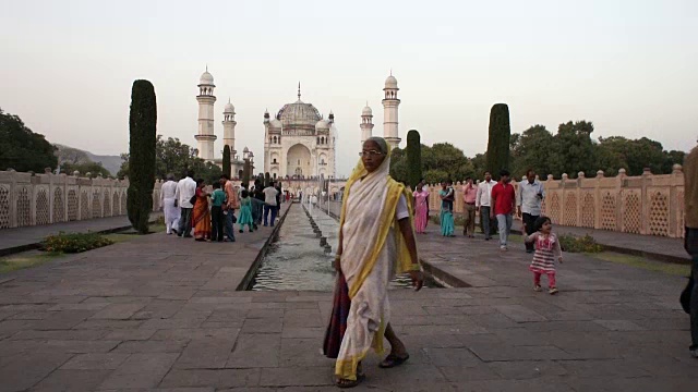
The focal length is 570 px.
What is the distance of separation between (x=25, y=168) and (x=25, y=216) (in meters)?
28.3

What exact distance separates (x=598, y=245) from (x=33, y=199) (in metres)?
13.7

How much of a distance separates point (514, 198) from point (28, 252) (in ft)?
26.8

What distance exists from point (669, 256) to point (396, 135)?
6463 cm

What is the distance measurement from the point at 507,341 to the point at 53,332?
318 centimetres

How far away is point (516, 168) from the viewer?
48.2 meters

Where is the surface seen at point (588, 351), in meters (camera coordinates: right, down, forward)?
(1.53, 0.99, 3.65)

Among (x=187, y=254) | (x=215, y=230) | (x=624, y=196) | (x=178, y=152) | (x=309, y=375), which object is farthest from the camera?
(x=178, y=152)

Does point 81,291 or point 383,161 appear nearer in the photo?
point 383,161

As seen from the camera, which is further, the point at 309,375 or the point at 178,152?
the point at 178,152

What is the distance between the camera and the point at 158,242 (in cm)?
1102

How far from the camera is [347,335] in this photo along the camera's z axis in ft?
9.82

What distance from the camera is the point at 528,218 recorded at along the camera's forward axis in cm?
946

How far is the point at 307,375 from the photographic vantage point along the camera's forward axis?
3.16 meters

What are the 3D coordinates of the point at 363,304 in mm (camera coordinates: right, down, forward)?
(78, 577, 3039)

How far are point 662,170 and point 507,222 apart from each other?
44.9m

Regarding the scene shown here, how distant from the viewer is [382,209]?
3160mm

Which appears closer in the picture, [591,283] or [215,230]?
[591,283]

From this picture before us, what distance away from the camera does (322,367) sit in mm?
3303

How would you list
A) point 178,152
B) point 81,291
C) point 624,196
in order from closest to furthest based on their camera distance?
point 81,291 → point 624,196 → point 178,152

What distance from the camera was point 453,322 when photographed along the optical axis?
4.43 metres

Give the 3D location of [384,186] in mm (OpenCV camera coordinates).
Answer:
(198, -52, 3201)

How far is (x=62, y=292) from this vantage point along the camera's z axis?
5.57 meters
